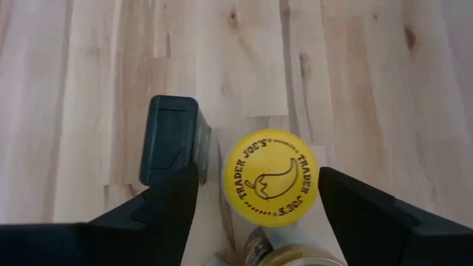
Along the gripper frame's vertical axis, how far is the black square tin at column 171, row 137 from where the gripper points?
In the tool frame, the black square tin at column 171, row 137's up/down displacement from the approach line is 0.1 inches up.
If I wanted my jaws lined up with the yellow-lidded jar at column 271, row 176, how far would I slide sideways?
Lining my fingers up with the yellow-lidded jar at column 271, row 176 takes a sideways move of 0.2 inches to the right.
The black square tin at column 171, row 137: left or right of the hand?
To bring the tool in line with the black square tin at column 171, row 137, nudge it left.
